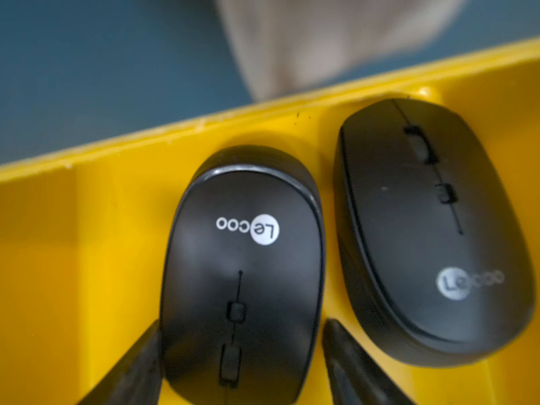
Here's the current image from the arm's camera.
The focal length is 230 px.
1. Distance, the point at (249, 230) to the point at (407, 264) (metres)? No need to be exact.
0.06
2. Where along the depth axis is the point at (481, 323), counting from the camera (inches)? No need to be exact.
3
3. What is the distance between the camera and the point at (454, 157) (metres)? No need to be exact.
0.10
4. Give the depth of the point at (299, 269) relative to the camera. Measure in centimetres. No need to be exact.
8
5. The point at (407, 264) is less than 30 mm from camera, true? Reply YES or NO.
NO
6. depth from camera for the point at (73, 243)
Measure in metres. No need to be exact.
0.10
